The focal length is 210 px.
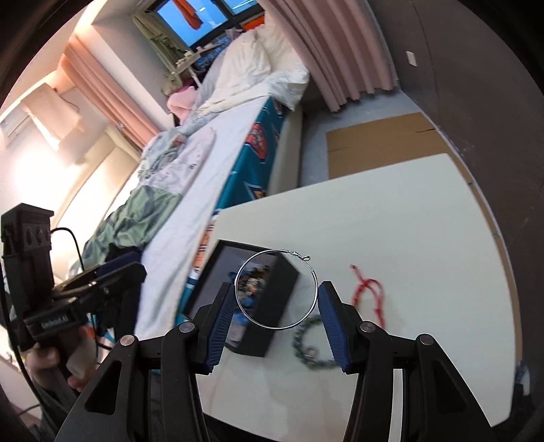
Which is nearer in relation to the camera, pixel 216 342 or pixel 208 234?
pixel 216 342

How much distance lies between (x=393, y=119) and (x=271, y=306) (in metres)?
1.330

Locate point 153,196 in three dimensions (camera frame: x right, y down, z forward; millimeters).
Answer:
(-408, -127, 615)

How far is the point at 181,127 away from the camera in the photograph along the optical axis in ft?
4.033

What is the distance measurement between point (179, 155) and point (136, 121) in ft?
4.503

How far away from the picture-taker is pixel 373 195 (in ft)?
0.867

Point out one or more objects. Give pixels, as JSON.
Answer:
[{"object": "red cord bracelet", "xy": [370, 292]}]

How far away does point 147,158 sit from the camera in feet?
3.150

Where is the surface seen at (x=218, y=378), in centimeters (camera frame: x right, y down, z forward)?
(-7.3, 18.7, 21.7)

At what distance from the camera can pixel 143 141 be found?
182.4 cm

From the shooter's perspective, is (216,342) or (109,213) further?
(109,213)

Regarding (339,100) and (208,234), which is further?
(339,100)

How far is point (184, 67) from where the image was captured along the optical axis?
1324 millimetres

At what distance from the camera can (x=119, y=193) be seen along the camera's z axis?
1748 mm

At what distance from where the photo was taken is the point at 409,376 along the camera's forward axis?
0.054 meters

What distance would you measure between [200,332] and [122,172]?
256.0cm

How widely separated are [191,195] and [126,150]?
2186 mm

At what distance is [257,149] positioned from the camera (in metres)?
0.645
